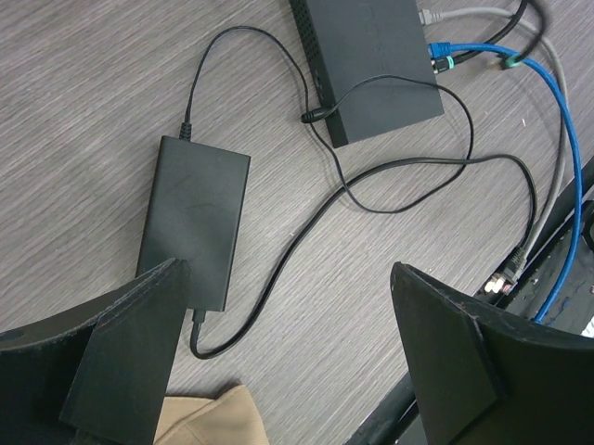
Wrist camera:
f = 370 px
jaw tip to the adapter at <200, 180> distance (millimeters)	110
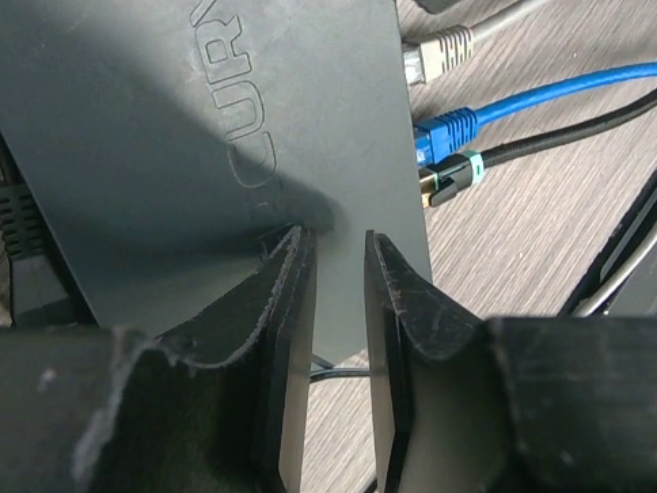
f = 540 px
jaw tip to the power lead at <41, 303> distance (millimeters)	74
